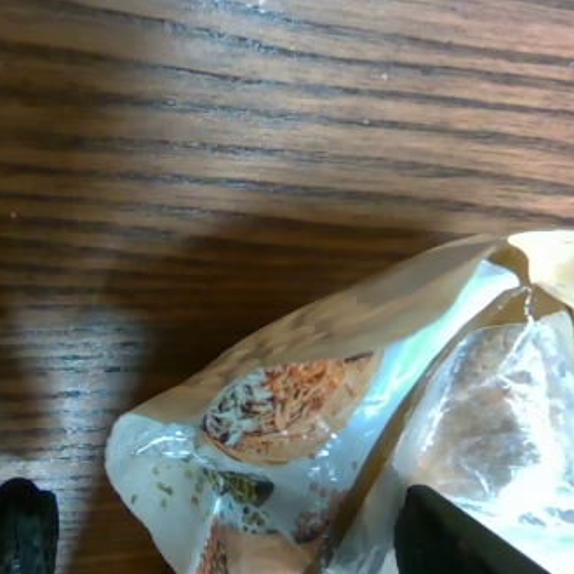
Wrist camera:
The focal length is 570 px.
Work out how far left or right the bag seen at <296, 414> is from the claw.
0.5 inches to the right
